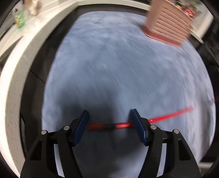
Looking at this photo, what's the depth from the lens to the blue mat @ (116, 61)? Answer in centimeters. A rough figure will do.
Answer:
15
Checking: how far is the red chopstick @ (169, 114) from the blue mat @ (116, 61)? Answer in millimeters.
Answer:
142
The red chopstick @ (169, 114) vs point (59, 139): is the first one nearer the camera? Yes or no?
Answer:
no
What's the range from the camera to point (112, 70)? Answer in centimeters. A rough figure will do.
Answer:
14
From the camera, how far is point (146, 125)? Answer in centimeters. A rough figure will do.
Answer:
8
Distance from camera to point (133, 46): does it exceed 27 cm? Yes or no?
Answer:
no
